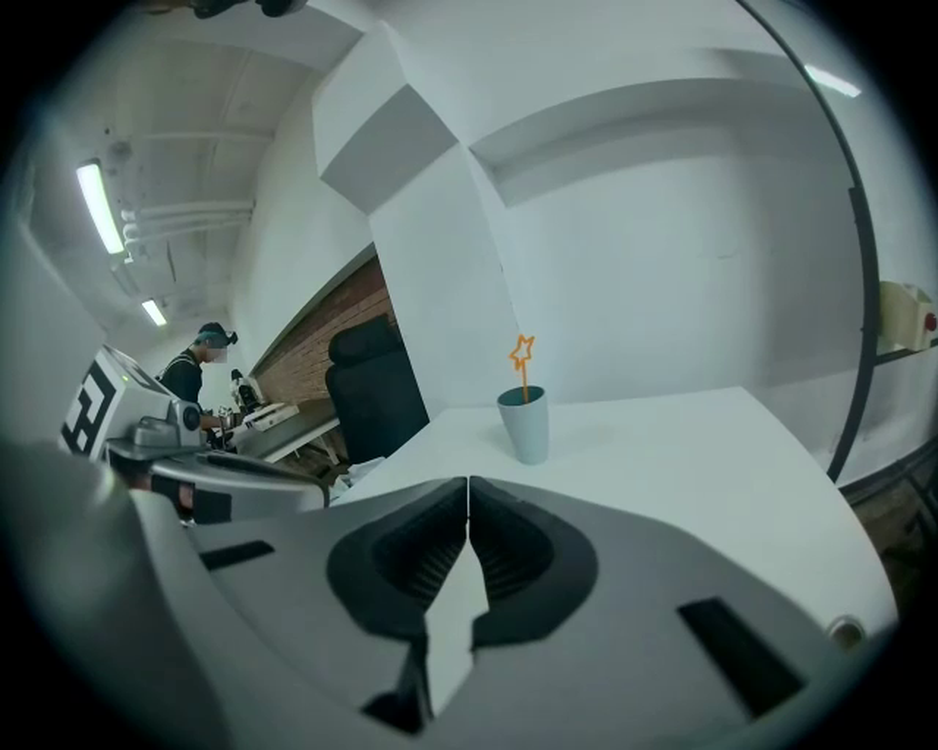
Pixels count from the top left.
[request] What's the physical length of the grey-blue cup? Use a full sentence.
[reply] From one end to the other, the grey-blue cup is roughly 13.0 centimetres.
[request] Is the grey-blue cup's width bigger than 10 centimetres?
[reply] No
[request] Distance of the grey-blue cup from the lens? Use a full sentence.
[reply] Looking through the camera, the grey-blue cup is about 31.6 centimetres away.
